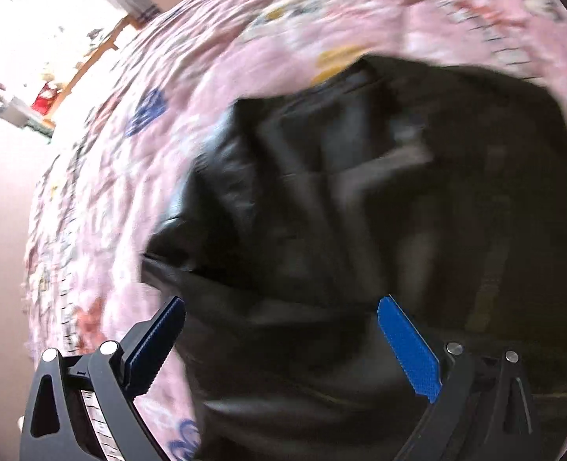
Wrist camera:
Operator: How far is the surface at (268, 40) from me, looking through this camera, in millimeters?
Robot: 337
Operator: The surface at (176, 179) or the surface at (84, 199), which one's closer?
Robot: surface at (176, 179)
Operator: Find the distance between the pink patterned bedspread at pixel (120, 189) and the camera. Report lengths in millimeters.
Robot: 367
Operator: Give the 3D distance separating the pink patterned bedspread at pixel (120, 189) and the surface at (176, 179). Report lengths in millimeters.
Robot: 153
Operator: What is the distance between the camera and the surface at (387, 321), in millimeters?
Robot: 103
